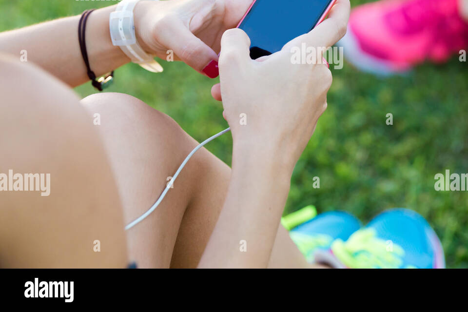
<question>Need the closer of the blue sneaker at pixel (387, 244) and the white earphone cable to the camera.</question>
<answer>I'd say the white earphone cable.</answer>
<question>Depth to the pink sneaker at pixel (411, 28), please.</question>
<answer>The camera is 1289 mm from the pink sneaker at pixel (411, 28).</answer>
<question>If I drew a straight line from the white earphone cable at pixel (173, 179) to the blue sneaker at pixel (387, 244), how long would it be?</question>
<answer>Close to 293 mm.</answer>
